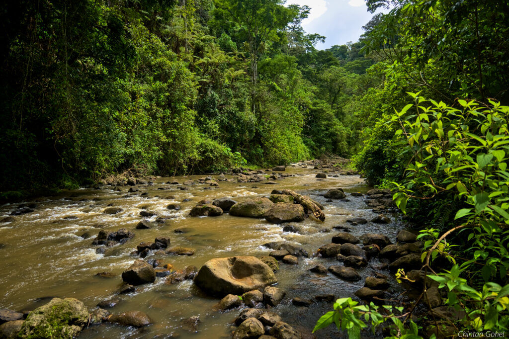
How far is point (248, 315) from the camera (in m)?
3.172
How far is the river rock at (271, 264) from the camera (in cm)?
457.8
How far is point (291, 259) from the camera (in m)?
4.801
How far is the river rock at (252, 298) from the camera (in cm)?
360.4
